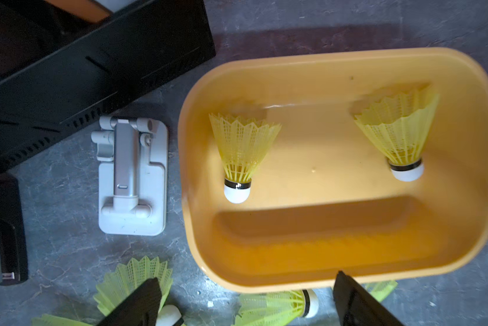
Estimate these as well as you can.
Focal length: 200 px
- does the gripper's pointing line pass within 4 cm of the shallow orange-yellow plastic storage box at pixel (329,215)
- No.
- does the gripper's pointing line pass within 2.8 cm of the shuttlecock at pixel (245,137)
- No.
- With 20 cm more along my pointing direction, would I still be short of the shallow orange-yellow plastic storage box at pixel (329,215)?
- No.
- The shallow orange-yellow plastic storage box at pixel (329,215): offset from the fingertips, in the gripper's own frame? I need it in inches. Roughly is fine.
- Right 4 in, down 2 in, forward 4 in.
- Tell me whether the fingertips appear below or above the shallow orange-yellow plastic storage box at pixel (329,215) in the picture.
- Below.
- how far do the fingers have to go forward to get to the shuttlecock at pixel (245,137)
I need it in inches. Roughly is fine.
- 4 in.
